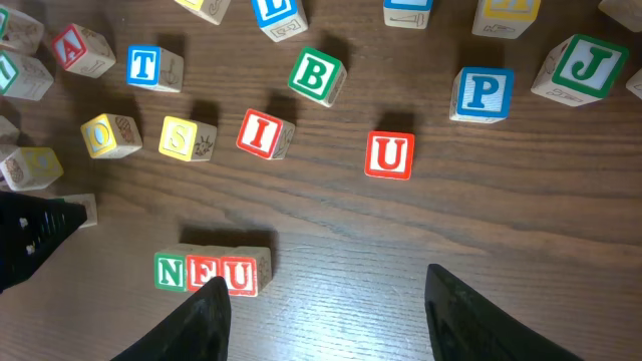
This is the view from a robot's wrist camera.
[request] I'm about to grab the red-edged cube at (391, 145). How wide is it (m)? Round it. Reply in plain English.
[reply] The estimated width of the red-edged cube at (391, 145) is 0.03 meters.
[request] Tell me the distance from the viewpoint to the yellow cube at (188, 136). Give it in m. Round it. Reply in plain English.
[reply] The yellow cube at (188, 136) has a depth from the camera of 0.25 meters.
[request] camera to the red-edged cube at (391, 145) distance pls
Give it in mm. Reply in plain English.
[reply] In camera coordinates, the red-edged cube at (391, 145) has a depth of 215 millimeters.
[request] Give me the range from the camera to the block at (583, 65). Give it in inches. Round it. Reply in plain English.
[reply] Looking through the camera, the block at (583, 65) is about 7 inches away.
